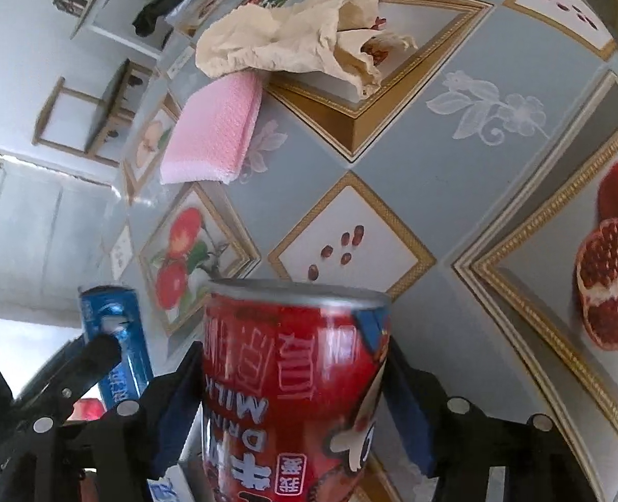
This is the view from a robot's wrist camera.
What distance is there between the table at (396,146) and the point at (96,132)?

146.7 cm

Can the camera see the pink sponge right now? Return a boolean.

True

